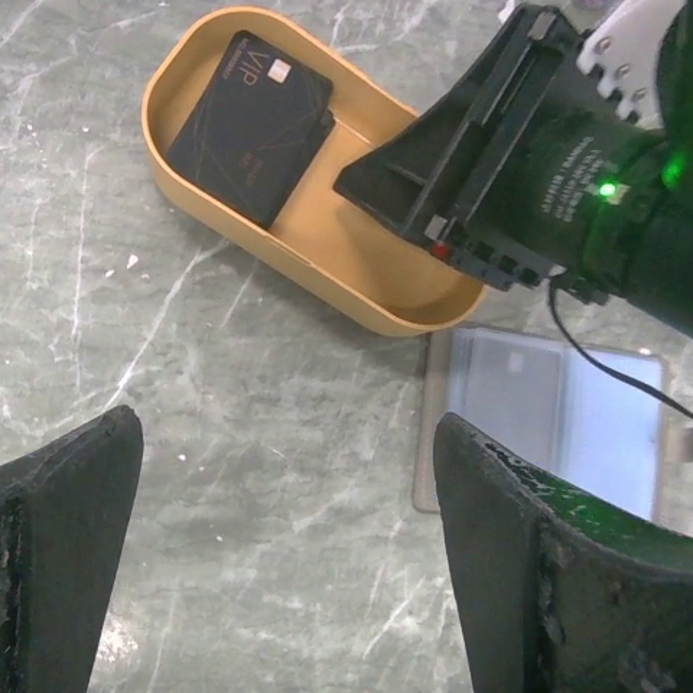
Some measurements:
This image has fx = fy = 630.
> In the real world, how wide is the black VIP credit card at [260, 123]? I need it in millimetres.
63 millimetres or so.
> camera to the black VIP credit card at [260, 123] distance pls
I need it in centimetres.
I'd estimate 30.9 centimetres.
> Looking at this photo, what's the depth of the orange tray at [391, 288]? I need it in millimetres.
About 347 millimetres.
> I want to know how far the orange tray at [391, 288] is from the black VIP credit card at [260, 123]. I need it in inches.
Best guess: 4.4 inches.
